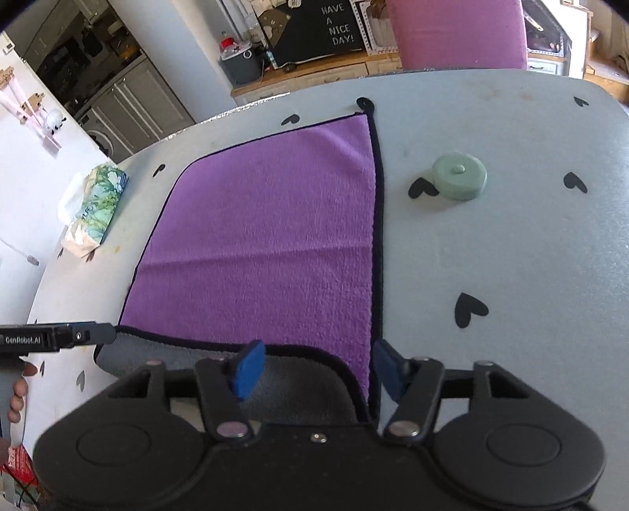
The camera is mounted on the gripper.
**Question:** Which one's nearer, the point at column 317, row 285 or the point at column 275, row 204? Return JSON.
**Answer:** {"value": "point at column 317, row 285"}

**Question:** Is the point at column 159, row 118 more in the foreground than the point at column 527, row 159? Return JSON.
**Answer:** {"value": false}

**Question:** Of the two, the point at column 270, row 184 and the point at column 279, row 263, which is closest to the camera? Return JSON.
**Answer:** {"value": "point at column 279, row 263"}

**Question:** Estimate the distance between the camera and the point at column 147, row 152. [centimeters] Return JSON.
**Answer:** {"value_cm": 51.6}

